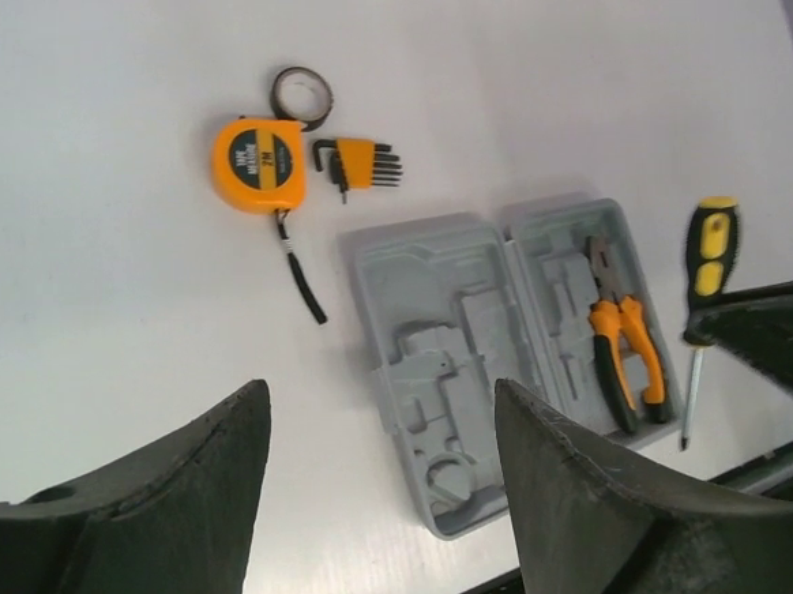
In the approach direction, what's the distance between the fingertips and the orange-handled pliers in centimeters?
Looks like 19.5 centimeters.

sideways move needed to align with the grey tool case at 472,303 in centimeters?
I'd say 6.3 centimeters right.

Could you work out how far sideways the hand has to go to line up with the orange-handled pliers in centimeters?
Maybe 18.6 centimeters right.

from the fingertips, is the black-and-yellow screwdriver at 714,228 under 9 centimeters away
No.

